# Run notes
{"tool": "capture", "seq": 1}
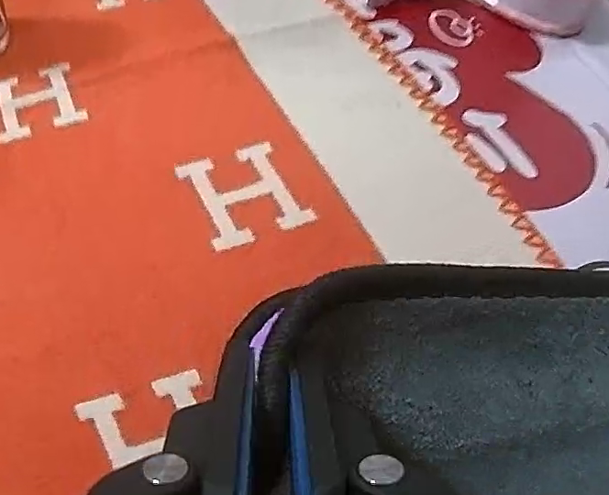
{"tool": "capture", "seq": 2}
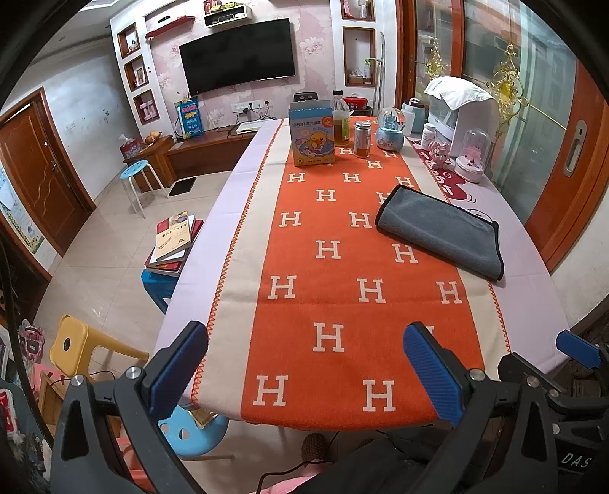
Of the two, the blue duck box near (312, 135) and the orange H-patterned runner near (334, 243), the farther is the blue duck box.
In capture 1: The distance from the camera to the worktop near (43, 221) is 21.2 cm.
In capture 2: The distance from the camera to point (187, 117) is 197.0 cm.
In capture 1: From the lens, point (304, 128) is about 25.8 cm away.
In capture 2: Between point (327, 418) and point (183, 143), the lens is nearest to point (327, 418).
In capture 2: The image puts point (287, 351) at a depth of 32.5 cm.
